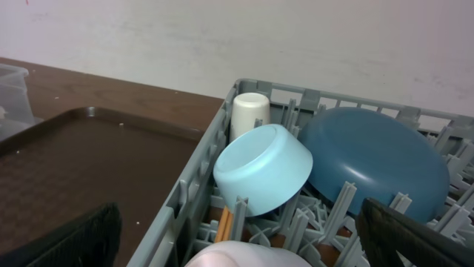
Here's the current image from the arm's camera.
Is the light-blue bowl seen at 264,163 wider than 0.07 m in width? Return JSON.

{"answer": true}

In the camera's frame, what displacement brings the light-blue bowl seen at 264,163 to where the white cup seen at 250,108 is? Give left/right, up/down and forward/back. Give it in m. Use signs: + is right and down and forward. Return JSON.

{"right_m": -0.005, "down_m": -0.065, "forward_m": 0.125}

